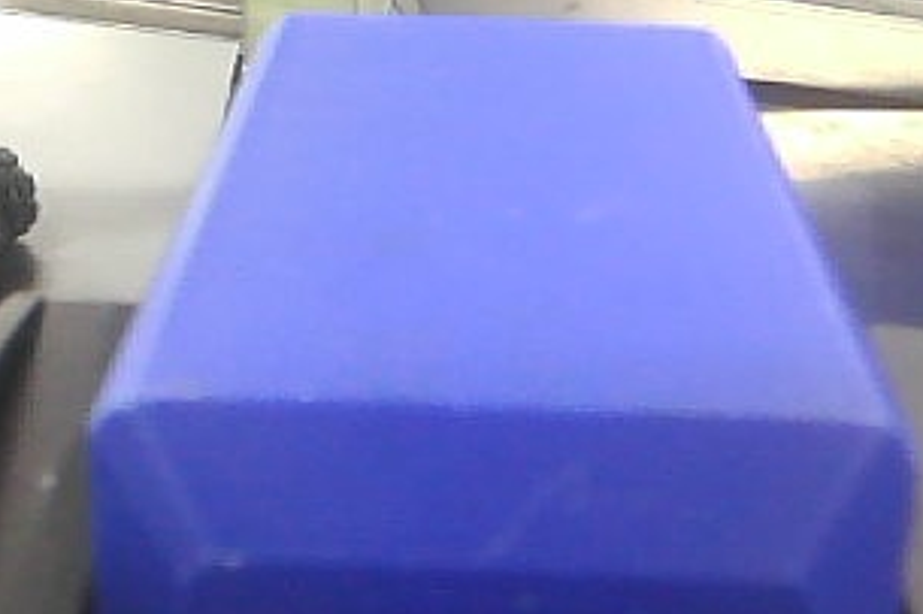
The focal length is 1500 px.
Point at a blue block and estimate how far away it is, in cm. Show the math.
Location: (497, 403)
Edges: (91, 443), (908, 460)
Span in pixels = sqrt((908 - 91)**2 + (460 - 443)**2) = 817 px
Real span ~ 3.9 cm
Depth = focal length * real span / span in pixels = 1500 * 3.9 / 817 = 7.2 cm
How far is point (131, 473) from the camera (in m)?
0.073
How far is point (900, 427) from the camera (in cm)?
7.3
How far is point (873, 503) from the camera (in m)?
0.072
